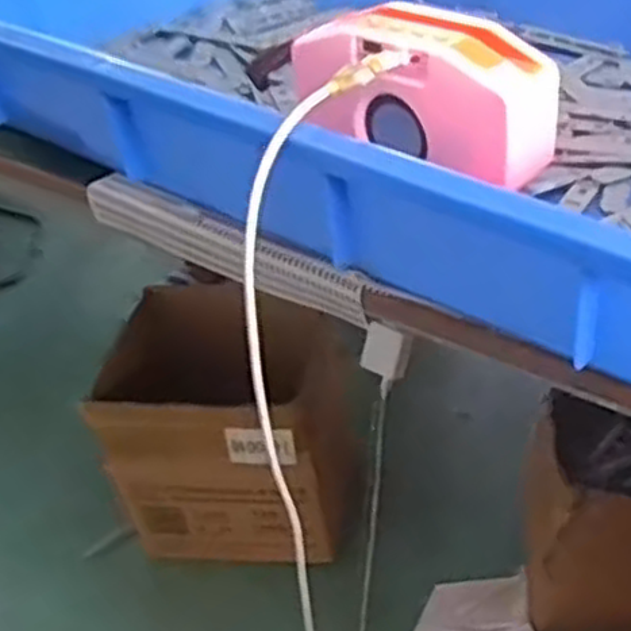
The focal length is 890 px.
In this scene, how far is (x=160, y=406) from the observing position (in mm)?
1112

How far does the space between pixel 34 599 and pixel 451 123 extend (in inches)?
46.08

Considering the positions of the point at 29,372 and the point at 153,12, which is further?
the point at 29,372

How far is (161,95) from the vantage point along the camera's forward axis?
0.49m

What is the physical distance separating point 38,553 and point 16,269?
673mm

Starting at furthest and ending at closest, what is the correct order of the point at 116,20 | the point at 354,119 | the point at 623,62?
the point at 116,20 > the point at 623,62 > the point at 354,119

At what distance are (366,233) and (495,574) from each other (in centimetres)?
86.3

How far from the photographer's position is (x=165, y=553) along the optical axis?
4.171 ft

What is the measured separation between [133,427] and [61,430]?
60.3cm

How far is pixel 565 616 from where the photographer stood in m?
1.05

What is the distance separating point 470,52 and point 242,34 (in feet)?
0.98

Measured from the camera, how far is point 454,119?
18.65 inches

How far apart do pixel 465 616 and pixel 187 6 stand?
0.85 meters

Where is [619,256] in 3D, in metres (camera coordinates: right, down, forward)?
(0.115, -0.023, 0.329)

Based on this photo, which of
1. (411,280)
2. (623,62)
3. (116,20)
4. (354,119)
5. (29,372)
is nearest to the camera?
(411,280)

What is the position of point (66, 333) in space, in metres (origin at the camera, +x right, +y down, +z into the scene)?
(-0.460, 0.043, 1.809)

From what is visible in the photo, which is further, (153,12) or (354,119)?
(153,12)

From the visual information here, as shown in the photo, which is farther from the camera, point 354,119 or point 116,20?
point 116,20

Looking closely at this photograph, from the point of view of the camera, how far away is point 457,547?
1.17 metres

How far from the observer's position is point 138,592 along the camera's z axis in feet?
4.72

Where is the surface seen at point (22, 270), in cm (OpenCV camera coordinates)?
(-56.8, -7.7, 192.4)

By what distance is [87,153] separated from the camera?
608mm

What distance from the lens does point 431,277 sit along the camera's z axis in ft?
1.44
